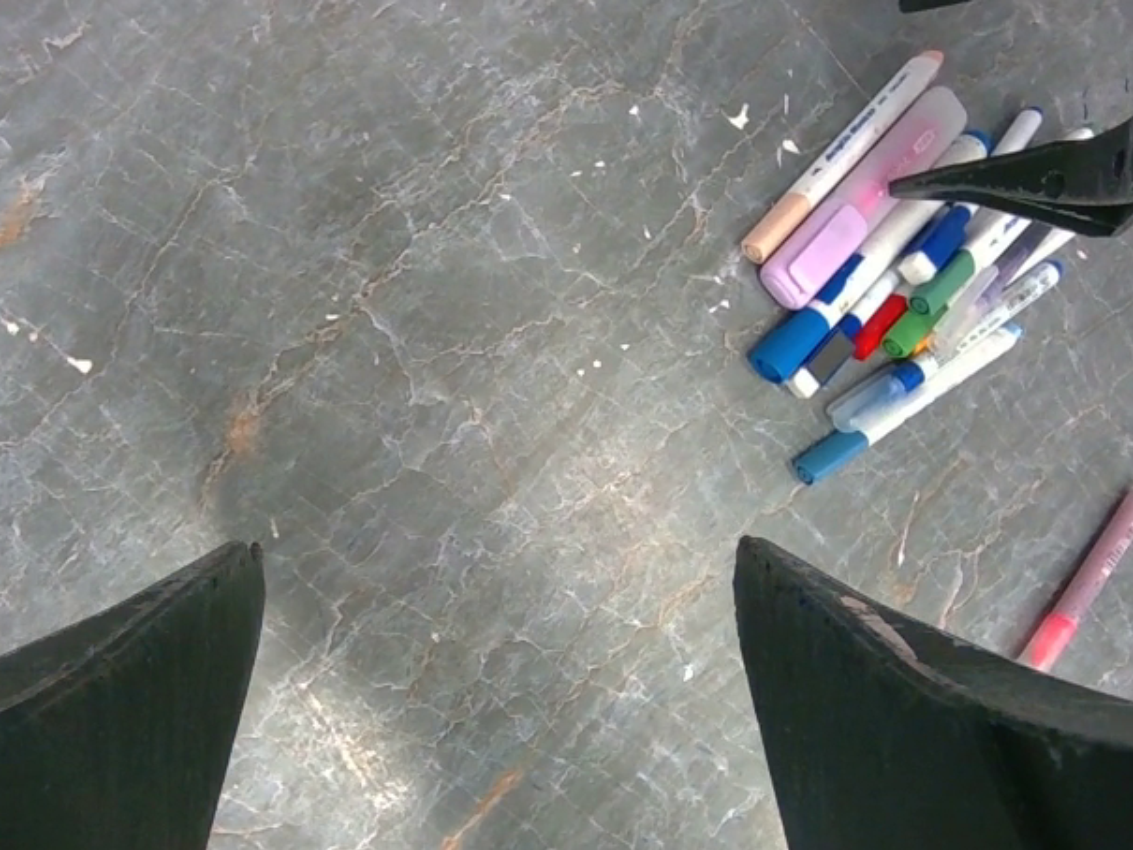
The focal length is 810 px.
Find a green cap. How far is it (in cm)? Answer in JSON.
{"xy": [931, 298], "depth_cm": 33.3}
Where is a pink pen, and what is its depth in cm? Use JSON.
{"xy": [1057, 628], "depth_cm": 36.6}
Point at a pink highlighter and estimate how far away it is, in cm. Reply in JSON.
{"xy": [798, 270], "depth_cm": 31.9}
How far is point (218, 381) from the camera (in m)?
0.283
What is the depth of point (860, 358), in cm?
33.7
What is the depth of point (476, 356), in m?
0.305
